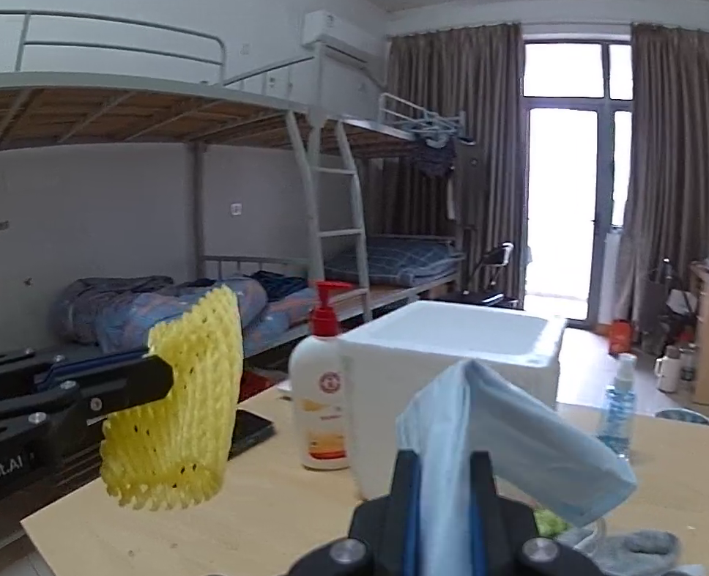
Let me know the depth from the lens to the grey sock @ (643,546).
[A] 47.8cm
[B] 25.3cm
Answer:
B
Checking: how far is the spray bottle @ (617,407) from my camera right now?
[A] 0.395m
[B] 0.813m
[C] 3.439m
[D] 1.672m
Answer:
A
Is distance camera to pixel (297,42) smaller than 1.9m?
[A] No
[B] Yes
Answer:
A
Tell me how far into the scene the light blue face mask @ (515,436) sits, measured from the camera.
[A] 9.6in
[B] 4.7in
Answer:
B
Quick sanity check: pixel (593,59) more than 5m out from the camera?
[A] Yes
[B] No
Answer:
B
